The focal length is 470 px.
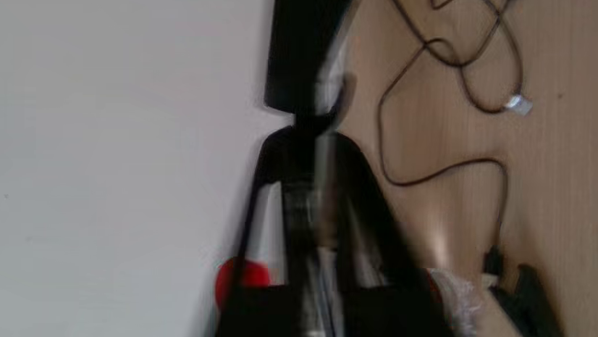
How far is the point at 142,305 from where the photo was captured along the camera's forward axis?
41.6 centimetres

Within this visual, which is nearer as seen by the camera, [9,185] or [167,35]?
[9,185]

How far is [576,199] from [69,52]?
0.424m

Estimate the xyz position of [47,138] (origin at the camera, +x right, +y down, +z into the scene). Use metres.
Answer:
(-0.211, -0.026, 0.382)

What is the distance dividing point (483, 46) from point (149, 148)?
0.328 meters

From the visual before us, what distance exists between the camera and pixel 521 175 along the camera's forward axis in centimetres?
39.1

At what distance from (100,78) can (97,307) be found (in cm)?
20.1

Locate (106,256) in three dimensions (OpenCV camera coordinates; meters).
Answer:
(-0.168, 0.077, 0.401)

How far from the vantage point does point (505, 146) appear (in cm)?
41.0

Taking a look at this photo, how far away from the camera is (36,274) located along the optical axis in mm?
366

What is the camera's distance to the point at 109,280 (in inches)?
15.74

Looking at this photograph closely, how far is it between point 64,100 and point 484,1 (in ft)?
1.320

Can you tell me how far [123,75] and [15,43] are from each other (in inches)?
3.59

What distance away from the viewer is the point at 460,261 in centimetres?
41.3

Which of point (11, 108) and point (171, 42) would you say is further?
point (171, 42)

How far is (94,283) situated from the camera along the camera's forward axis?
15.44 inches

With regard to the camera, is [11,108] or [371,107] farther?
[371,107]

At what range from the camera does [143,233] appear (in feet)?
1.389

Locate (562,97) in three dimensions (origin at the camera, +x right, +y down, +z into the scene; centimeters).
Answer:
(20.6, -5.6, 38.1)

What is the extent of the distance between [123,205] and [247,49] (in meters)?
0.219

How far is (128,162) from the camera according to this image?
1.384 feet
